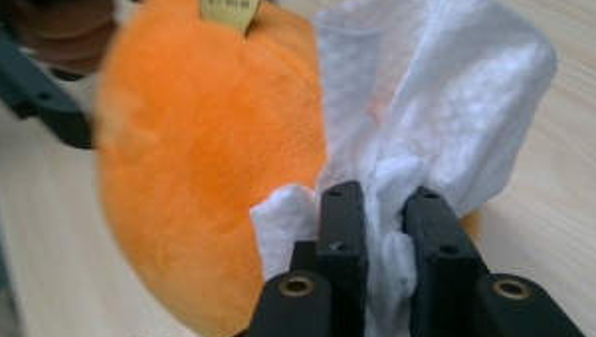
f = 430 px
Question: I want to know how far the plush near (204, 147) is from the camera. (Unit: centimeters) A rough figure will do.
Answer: about 13 centimeters

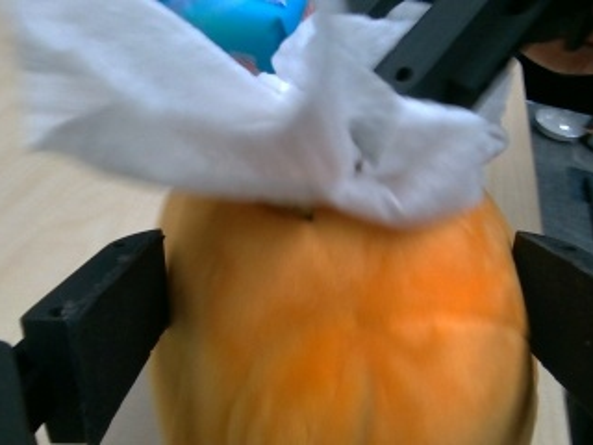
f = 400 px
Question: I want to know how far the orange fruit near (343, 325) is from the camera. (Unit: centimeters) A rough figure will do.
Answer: about 7 centimeters

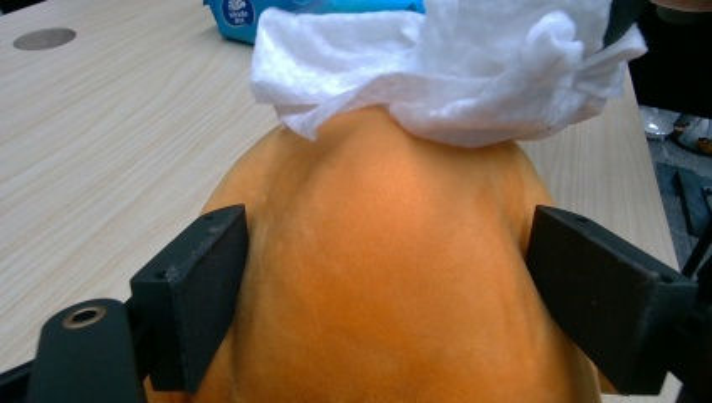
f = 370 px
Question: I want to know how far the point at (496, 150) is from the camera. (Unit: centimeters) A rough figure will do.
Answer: about 10 centimeters

